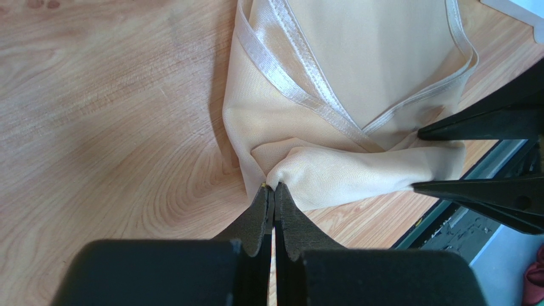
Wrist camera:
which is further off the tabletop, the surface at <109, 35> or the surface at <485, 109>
the surface at <485, 109>
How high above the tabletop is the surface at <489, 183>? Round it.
3 in
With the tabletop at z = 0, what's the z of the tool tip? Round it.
1 in
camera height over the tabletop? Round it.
6 in
